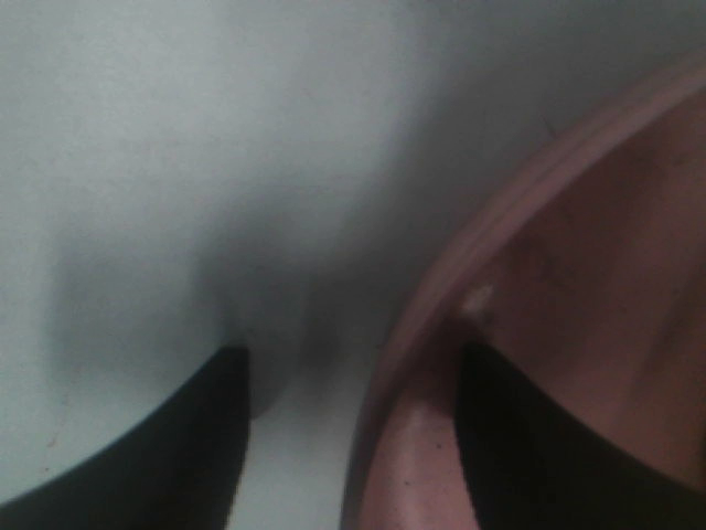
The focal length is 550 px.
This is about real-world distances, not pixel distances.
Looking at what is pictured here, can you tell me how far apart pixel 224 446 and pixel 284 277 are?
0.116ft

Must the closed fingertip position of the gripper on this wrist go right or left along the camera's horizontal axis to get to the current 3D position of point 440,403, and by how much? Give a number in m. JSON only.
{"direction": "right", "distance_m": 0.020}

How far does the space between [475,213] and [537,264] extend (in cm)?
1.6

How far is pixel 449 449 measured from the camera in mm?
129

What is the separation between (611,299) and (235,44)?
0.093 metres

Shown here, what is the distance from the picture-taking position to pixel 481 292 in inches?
4.56

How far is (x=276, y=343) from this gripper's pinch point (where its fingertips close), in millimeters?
20

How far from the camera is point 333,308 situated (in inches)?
4.77

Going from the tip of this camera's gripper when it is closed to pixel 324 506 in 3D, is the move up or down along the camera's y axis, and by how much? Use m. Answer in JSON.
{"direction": "down", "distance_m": 0.035}

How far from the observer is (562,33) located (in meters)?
0.106

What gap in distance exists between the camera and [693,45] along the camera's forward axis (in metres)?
0.109

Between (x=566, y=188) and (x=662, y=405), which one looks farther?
(x=662, y=405)

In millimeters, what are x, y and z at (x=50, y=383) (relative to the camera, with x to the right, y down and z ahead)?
(-65, 30, 120)

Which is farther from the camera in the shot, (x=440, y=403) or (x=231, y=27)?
(x=440, y=403)

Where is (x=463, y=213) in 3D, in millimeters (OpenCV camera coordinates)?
(23, -6, 116)

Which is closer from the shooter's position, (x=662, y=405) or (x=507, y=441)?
(x=507, y=441)

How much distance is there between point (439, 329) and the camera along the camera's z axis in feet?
0.387

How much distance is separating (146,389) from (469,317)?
0.073 m

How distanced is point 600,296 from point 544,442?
50 mm

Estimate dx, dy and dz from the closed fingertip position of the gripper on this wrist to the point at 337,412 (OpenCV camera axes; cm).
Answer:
(-0.4, 0.9, 1.1)

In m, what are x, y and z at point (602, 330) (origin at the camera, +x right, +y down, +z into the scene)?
(0.055, 0.019, 0.122)

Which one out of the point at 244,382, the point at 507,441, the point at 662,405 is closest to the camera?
the point at 507,441

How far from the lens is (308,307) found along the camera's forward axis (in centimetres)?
12.0

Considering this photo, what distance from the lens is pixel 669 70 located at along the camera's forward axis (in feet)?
0.356

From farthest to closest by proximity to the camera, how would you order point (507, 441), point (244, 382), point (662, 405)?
point (662, 405) > point (244, 382) > point (507, 441)

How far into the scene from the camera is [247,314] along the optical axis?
0.119m

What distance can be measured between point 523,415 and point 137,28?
92 mm
